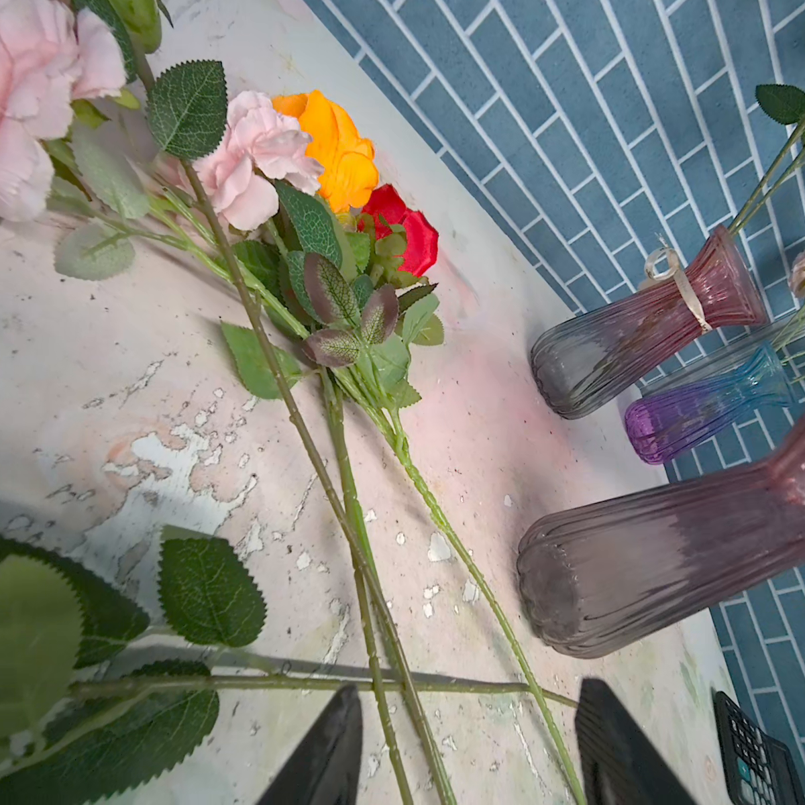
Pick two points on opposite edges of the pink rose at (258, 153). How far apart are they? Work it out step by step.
Real size ≈ 5.2 cm
Opposite edges: (204, 186), (300, 129)
Size in pixels = √((300 - 204)² + (186 - 129)²) = 112 px
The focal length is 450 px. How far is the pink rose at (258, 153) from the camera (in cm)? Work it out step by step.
Depth = focal length × real size / size in pixels = 450 × 5.2 / 112 = 20.9 cm
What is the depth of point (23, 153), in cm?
14.3
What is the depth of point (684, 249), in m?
0.71
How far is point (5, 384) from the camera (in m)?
0.15
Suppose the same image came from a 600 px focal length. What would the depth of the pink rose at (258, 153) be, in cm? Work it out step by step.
Depth = focal length × real size / size in pixels = 600 × 5.2 / 112 = 27.9 cm
